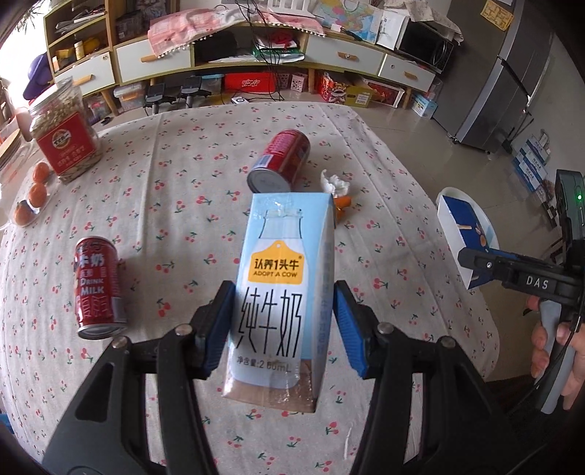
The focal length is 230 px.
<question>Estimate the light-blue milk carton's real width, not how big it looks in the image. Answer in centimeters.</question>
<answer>That'd be about 4.7 cm.</answer>
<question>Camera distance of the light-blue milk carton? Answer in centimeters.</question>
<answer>Depth: 10.3 cm.</answer>
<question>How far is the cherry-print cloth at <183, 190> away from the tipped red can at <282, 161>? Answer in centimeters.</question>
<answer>Approximately 12.4 cm.</answer>
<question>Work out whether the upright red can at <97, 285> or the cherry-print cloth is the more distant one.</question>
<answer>The cherry-print cloth is further.</answer>
